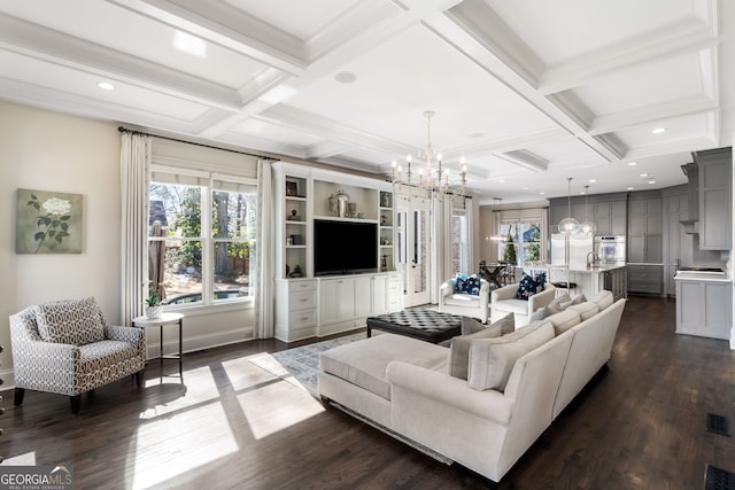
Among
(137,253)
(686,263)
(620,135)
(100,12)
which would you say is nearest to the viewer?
(100,12)

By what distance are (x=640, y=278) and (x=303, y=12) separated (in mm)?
10517

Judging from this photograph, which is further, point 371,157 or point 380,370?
point 371,157

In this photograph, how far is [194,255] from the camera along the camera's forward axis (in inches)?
190

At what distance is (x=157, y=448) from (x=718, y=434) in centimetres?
407

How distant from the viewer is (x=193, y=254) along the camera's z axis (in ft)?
15.8

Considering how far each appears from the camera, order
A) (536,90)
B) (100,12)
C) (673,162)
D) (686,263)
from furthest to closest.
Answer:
(686,263), (673,162), (536,90), (100,12)

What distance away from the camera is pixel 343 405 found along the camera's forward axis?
302 cm

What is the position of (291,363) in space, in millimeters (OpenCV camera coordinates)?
(-897, 1389, 4215)

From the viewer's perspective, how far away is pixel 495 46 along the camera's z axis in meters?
2.51

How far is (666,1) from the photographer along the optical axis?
223 centimetres

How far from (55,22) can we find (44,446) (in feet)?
9.63

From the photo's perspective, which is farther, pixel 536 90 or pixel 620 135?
pixel 620 135

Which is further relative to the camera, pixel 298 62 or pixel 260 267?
pixel 260 267

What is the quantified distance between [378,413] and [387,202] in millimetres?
4781

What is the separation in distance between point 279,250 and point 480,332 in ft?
11.7

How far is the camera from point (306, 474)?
223 centimetres

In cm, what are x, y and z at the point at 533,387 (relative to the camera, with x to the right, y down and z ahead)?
(99, 85, 215)

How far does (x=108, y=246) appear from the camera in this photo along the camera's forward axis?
4090 mm

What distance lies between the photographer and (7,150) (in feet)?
11.4

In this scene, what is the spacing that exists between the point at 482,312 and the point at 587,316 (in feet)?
9.06

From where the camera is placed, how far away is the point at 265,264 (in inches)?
209

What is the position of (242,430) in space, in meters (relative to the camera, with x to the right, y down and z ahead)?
(-0.95, 1.42, 2.74)
